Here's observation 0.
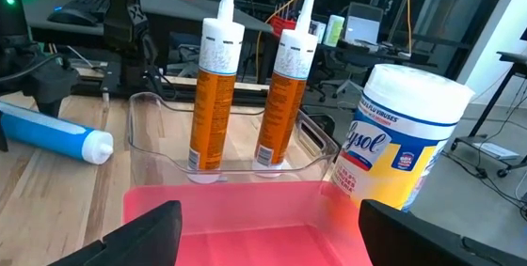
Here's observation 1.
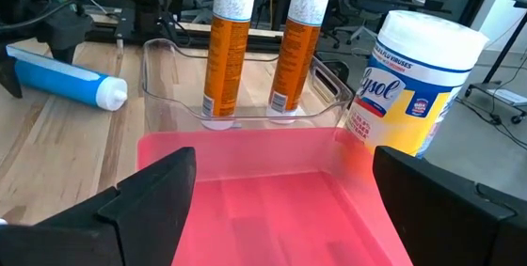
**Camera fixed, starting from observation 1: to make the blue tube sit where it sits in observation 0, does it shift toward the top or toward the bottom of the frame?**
Toward the bottom

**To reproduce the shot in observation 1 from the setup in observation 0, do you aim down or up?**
Down

